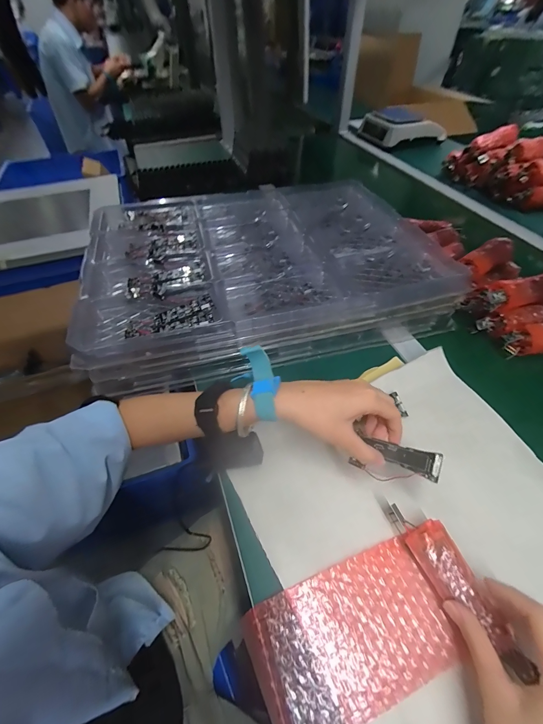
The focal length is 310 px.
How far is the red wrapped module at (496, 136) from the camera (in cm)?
81.6
